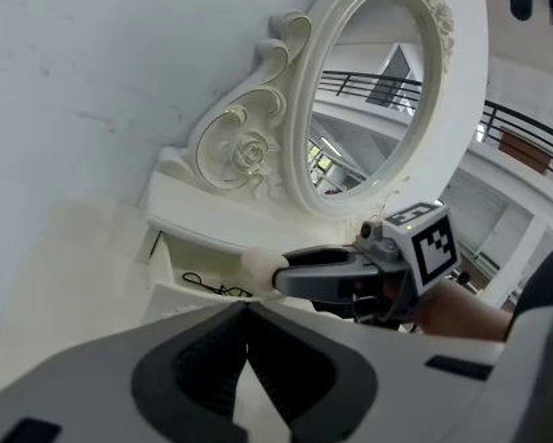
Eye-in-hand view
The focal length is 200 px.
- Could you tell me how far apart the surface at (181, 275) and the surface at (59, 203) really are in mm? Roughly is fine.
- 219 mm
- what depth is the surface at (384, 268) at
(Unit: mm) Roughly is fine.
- 185 mm
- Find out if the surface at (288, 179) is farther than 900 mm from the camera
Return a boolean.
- False
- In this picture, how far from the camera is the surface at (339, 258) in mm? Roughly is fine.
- 241 mm
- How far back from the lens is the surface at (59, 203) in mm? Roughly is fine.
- 190 mm
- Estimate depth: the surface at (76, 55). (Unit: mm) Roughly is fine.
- 135 mm
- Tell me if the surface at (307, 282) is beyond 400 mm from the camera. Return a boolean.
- False
